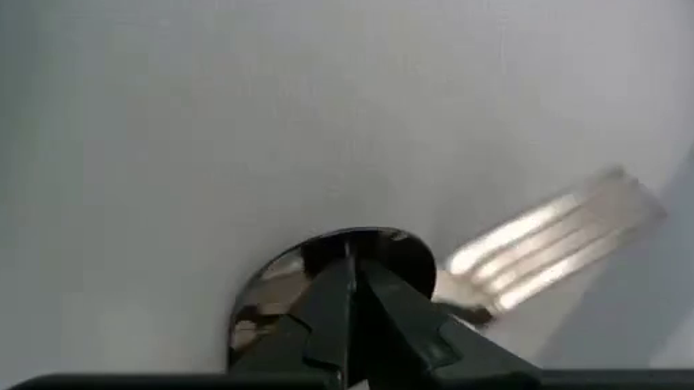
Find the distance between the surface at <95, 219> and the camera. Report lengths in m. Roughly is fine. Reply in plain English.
From where the picture was taken, the surface at <95, 219> is about 0.10 m away.
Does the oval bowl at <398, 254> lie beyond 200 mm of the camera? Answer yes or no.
No
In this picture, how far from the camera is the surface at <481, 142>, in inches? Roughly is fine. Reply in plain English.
The surface at <481, 142> lies at roughly 5 in from the camera.
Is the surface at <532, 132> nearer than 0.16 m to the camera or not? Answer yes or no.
Yes
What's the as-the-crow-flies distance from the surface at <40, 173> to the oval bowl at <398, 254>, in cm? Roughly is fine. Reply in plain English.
The segment joining the surface at <40, 173> and the oval bowl at <398, 254> has a length of 9 cm.
